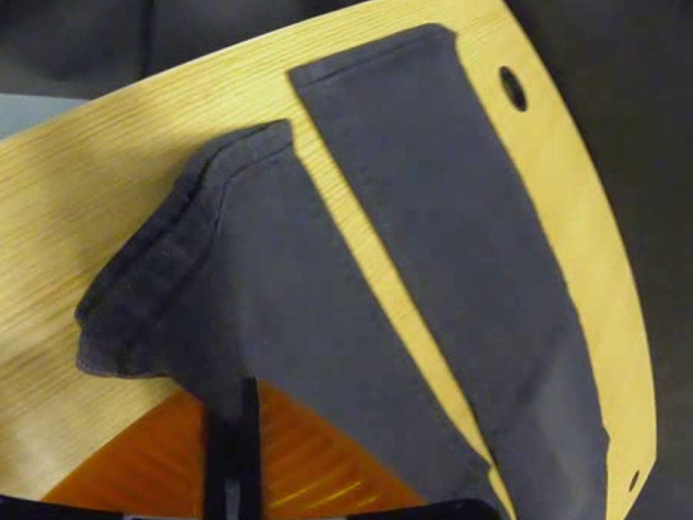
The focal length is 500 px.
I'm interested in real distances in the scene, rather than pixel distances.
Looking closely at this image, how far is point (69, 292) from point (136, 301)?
2.9cm

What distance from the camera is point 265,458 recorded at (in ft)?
0.346

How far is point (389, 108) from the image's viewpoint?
34.2 cm

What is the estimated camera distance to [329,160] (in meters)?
0.296

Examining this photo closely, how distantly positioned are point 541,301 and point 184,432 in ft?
1.388

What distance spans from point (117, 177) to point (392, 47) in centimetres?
26.0

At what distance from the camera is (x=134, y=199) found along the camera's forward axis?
0.205m

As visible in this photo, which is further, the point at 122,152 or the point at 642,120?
the point at 642,120

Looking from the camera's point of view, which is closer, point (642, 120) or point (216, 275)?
point (216, 275)

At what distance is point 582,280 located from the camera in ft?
1.905

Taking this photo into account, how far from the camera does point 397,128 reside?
346 millimetres

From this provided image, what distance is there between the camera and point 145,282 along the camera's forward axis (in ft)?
0.647

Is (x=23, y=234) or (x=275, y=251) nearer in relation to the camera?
(x=23, y=234)

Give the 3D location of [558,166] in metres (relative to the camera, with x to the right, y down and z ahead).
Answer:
(0.276, -0.121, 0.571)

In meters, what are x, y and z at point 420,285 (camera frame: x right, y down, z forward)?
(0.052, 0.021, 0.339)

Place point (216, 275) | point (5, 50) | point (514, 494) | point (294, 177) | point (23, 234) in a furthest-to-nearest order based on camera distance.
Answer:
point (5, 50) → point (514, 494) → point (294, 177) → point (216, 275) → point (23, 234)

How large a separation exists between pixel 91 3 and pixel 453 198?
73.3 centimetres

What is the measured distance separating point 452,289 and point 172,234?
0.225 meters

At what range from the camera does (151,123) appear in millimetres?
214

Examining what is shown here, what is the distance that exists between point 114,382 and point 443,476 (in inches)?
9.85

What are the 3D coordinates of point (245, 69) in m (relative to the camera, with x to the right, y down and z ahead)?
(-0.057, -0.127, 0.262)

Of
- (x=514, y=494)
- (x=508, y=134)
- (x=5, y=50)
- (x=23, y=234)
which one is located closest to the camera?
(x=23, y=234)

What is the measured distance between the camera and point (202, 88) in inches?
9.41
